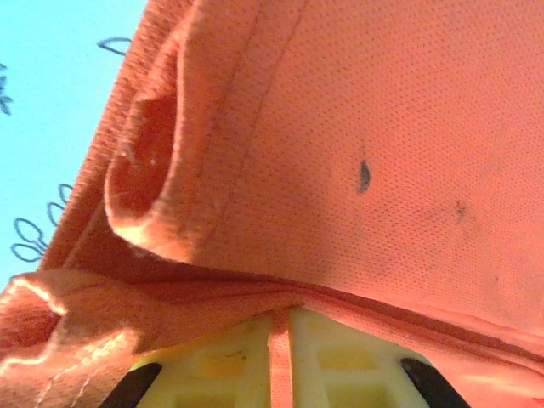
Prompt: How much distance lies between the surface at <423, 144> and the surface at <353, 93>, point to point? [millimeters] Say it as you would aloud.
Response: twenty-five millimetres

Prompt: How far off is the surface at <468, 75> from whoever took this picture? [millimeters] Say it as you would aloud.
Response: eighty-four millimetres

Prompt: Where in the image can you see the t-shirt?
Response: <356, 154>

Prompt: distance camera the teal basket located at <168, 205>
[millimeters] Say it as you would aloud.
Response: not in view

